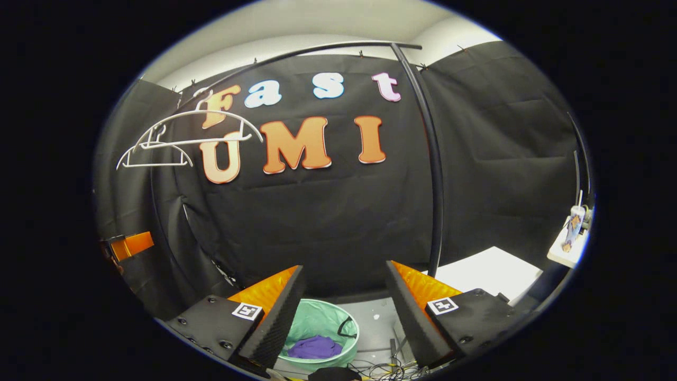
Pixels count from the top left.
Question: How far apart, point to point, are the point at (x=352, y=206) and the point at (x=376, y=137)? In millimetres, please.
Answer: about 475 mm

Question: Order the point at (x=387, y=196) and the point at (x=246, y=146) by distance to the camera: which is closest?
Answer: the point at (x=246, y=146)

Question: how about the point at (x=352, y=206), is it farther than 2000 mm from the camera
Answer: no

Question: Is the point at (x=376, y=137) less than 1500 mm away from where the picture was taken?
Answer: yes

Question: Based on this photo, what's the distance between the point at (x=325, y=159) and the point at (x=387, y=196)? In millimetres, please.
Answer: about 433 mm

